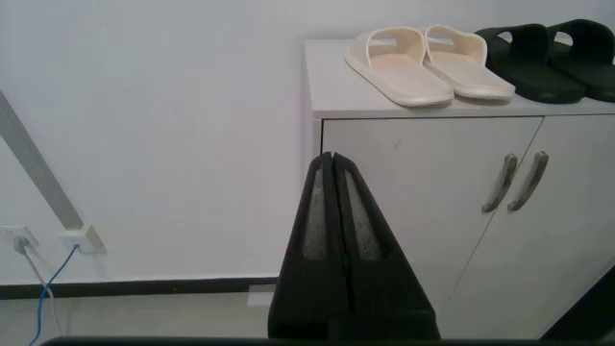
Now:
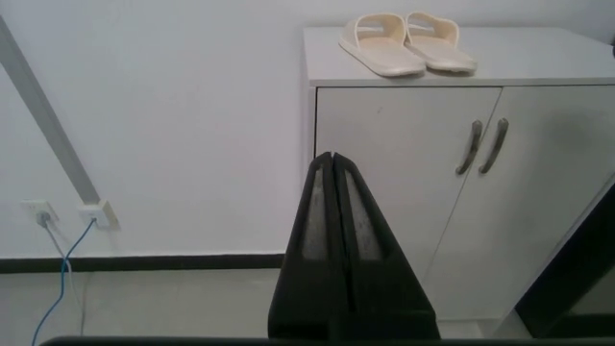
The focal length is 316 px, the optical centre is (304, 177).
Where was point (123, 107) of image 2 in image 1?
[104, 126]
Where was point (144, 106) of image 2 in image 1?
[128, 125]
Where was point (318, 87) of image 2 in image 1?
[324, 119]
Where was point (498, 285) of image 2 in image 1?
[519, 321]
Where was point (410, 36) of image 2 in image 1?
[430, 53]
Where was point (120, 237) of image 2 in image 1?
[107, 262]
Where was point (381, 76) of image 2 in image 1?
[399, 105]
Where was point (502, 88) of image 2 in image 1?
[543, 118]
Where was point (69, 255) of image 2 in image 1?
[52, 281]
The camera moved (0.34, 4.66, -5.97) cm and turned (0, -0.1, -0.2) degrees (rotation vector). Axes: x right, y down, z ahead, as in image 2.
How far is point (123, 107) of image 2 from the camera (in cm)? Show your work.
Same point in image 1: (104, 126)
Lens distortion: small
Without the rotation = (104, 126) rotated by (0, 0.1, 0.2) degrees = (105, 125)
Disparity in x = 105 - 123 = -18 px
Pixels from centre = 105 - 304 = -199 px
Depth = (focal length · move right - pixels from centre · move ahead) / disparity = (316 · 0.34 - (-199) · (-5.97)) / (-18) = (107.44 - 1188.03) / (-18) = -1080.59 / (-18) = 60.0 cm
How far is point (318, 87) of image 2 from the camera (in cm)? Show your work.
Same point in image 1: (324, 119)
Lens distortion: small
Without the rotation = (324, 119) rotated by (0, 0.1, 0.2) degrees = (325, 119)
Disparity in y = 119 - 87 = 32 px
Pixels from centre = 119 - 177 = -58 px
Depth = (focal length · move down - pixels from centre · move ahead) / disparity = (316 · 4.66 - (-58) · (-5.97)) / 32 = (1472.56 - 346.26) / 32 = 1126.3 / 32 = 35.2 cm
